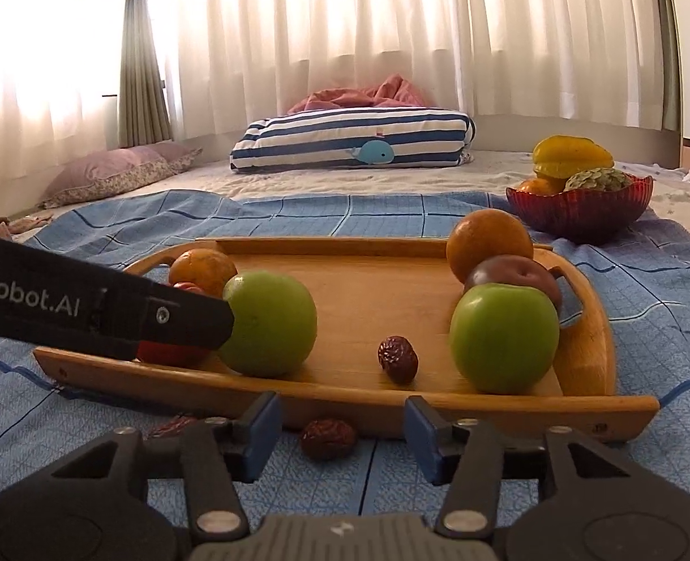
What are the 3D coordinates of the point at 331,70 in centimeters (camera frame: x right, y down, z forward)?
(-5.5, -87.1, 160.1)

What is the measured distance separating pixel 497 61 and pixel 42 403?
1739 millimetres

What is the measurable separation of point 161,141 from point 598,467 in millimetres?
1947

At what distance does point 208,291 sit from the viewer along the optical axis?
28.8 centimetres

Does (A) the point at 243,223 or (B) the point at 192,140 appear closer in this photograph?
(A) the point at 243,223

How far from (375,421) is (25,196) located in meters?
1.60

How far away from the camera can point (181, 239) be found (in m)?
0.53

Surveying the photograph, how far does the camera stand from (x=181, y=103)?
171.2cm

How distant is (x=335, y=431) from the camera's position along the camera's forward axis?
17.9 centimetres

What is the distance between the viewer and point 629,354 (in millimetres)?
233

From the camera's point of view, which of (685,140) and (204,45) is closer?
(685,140)

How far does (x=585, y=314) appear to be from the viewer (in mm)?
232

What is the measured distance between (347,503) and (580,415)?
111 mm

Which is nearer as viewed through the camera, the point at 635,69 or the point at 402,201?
the point at 402,201

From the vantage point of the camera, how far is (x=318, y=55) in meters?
1.58

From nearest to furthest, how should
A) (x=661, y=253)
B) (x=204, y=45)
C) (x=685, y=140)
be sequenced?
(x=661, y=253) → (x=685, y=140) → (x=204, y=45)

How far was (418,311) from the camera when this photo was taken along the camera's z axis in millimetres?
304

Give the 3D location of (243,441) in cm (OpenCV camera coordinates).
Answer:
(-2.4, 3.7, 9.0)

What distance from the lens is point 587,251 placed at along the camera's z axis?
0.42 metres

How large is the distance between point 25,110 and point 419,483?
1647 mm

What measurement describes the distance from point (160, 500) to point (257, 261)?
0.989ft

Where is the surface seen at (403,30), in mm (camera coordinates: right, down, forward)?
(235, -1016, 1488)

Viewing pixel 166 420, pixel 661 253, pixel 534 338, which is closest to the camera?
pixel 534 338
